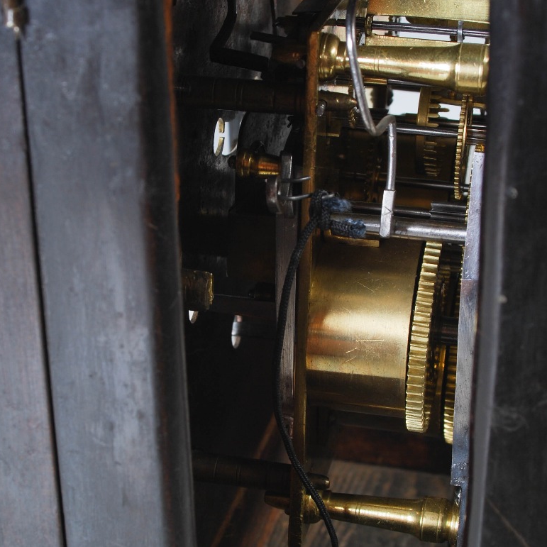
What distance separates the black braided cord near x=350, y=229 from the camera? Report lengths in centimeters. About 49.9 cm.
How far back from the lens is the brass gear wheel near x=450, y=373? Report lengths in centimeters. About 54.4 cm.
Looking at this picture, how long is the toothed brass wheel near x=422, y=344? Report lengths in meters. About 0.066 m.
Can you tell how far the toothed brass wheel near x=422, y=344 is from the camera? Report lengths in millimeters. About 515 mm.
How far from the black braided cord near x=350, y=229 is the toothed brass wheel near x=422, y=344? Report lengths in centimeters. About 5.0 cm.
